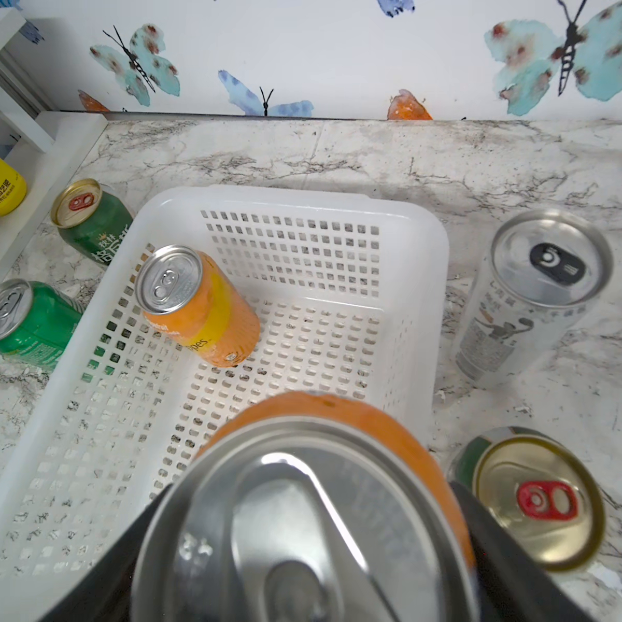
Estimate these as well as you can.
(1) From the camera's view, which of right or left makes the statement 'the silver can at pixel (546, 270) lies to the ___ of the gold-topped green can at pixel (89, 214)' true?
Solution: right
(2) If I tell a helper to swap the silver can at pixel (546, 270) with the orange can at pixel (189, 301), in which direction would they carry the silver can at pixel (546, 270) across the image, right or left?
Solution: left
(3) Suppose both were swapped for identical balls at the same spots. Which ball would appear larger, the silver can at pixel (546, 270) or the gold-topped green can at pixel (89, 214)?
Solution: the silver can
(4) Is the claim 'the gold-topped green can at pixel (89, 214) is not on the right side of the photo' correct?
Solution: yes
